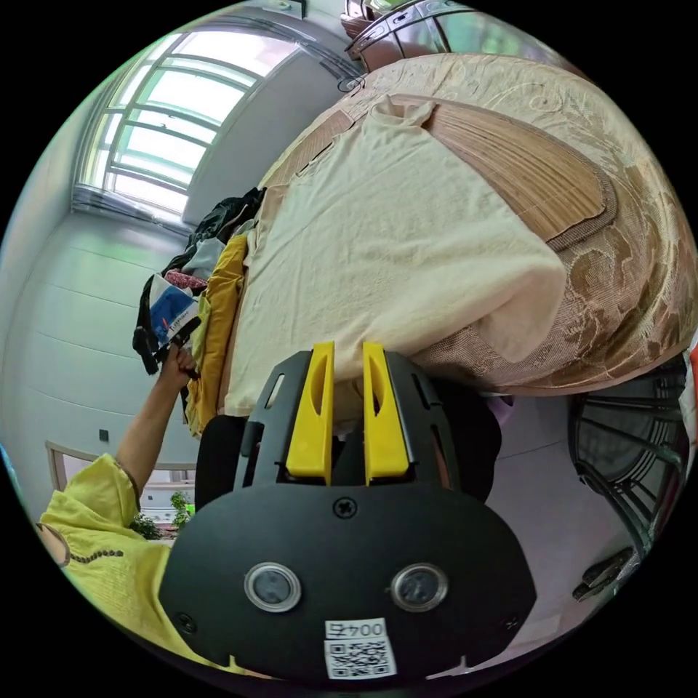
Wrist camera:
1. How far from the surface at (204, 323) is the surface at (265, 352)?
Roughly 39.2 centimeters.
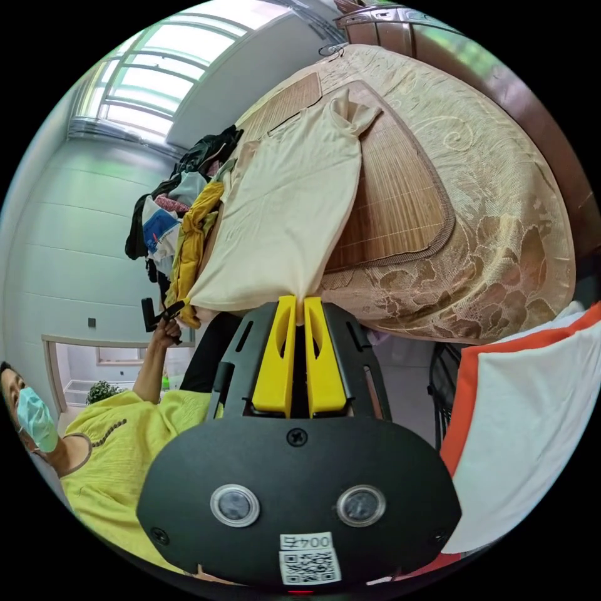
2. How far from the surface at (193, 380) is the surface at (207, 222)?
Roughly 65.7 centimeters.
